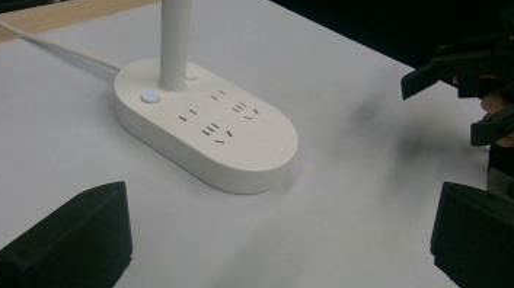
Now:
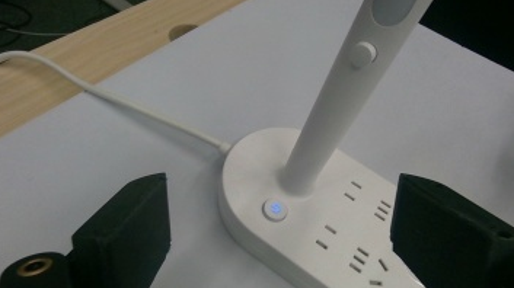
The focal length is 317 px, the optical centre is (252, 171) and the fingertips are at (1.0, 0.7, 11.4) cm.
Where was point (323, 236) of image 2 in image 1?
[186, 114]
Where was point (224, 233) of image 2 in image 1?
[116, 123]
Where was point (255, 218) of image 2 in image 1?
[134, 101]
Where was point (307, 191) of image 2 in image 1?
[178, 88]
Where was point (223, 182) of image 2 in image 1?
[114, 81]
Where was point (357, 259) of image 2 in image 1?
[209, 129]
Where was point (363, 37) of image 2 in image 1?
out of view
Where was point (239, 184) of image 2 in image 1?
[126, 83]
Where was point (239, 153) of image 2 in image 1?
[129, 68]
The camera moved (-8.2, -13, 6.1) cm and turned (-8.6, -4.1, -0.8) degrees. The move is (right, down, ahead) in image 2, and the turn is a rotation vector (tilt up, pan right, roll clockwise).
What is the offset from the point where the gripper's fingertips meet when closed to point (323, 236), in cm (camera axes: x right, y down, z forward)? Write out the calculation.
In image 1: (186, 114)
Lens distortion: small
Without the rotation = (186, 114) rotated by (8.6, 4.1, 0.8) degrees = (208, 63)
Parallax in y = 63 − 236 = -173 px
Pixels from centre = 63 − 171 = -108 px
Depth = (focal length × move down − pixels from centre × move ahead) / parallax = (317 × (-13) − (-108) × 6.1) / (-173) = (-4121 − (-658.8)) / (-173) = -3462.2 / (-173) = 20.0 cm
Right of the camera = (x − centre x) × depth / focal length = (323 − 252) × 20.0 / 317 = 4.5 cm
Down from the camera = (y − centre y) × depth / focal length = (236 − 171) × 20.0 / 317 = 4.1 cm
Offset = (right, down, depth) − fingertips = (4.5, 4.1, 20.0) − (1.0, 0.7, 11.4) = (3.5, 3.4, 8.6) cm
Would closing now pinch that exact spot? no
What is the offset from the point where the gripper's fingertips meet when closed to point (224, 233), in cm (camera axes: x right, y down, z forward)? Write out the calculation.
In image 1: (116, 123)
Lens distortion: small
Without the rotation = (116, 123) rotated by (8.6, 4.1, 0.8) degrees = (139, 73)
Parallax in y = 73 − 233 = -160 px
Pixels from centre = 73 − 171 = -98 px
Depth = (focal length × move down − pixels from centre × move ahead) / parallax = (317 × (-13) − (-98) × 6.1) / (-160) = (-4121 − (-597.8)) / (-160) = -3523.2 / (-160) = 22.0 cm
Right of the camera = (x − centre x) × depth / focal length = (224 − 252) × 22.0 / 317 = -1.9 cm
Down from the camera = (y − centre y) × depth / focal length = (233 − 171) × 22.0 / 317 = 4.3 cm
Offset = (right, down, depth) − fingertips = (-1.9, 4.3, 22.0) − (1.0, 0.7, 11.4) = (-2.9, 3.6, 10.6) cm
Would closing now pinch that exact spot? no
